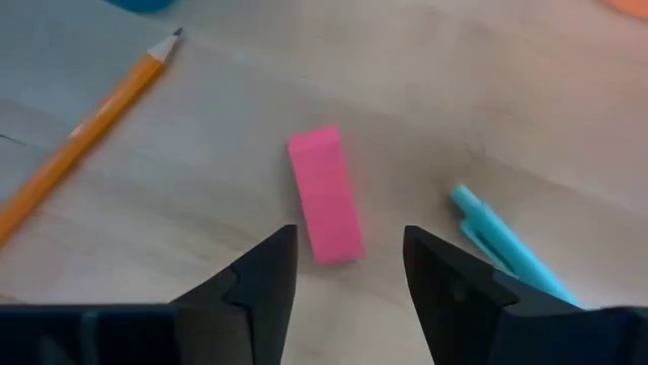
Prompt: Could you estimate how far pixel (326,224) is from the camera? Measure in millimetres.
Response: The camera is 124 millimetres from pixel (326,224).

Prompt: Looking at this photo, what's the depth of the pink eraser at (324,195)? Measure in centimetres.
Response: Around 12.3 centimetres.

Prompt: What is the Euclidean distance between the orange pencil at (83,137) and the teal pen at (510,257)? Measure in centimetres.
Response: Somewhere around 16.7 centimetres.

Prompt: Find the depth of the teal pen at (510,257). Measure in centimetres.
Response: It's 12.6 centimetres away.

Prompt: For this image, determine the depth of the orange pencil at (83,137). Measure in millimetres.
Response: 120 millimetres.

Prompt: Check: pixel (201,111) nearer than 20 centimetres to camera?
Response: yes

